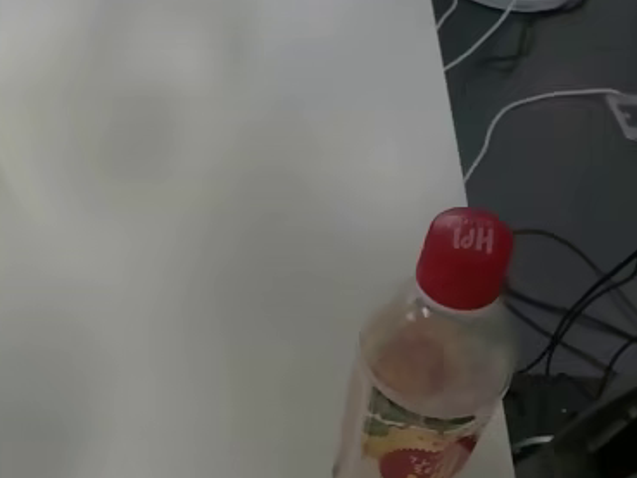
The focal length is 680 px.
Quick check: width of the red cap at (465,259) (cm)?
I'd estimate 2.9 centimetres.

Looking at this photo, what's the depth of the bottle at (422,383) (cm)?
Around 26.5 centimetres.

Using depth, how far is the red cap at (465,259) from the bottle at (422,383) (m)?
Approximately 0.058 metres.

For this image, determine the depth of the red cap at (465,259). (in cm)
That's 23.0 centimetres.

